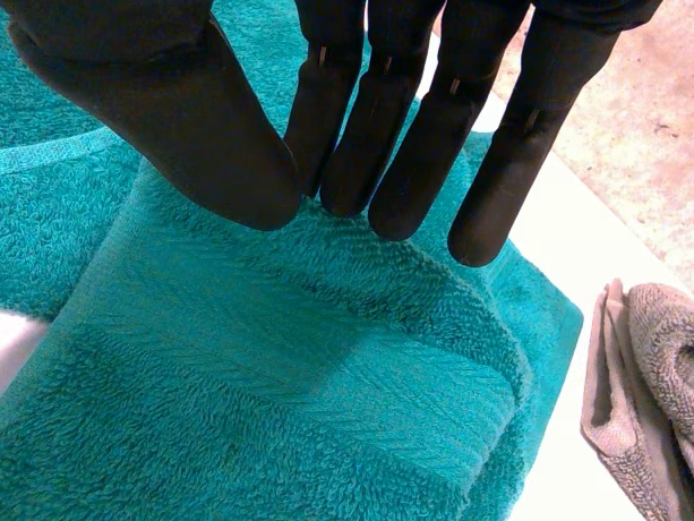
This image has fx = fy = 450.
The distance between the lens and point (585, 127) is 57.9 cm.
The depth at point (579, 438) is 25.1 cm.
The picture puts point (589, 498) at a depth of 22.8 cm.
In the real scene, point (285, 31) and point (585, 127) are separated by 43.9 cm, point to point.
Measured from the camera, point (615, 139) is 56.8 cm away.
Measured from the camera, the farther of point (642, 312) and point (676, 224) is point (676, 224).
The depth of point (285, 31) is 32.3 cm.
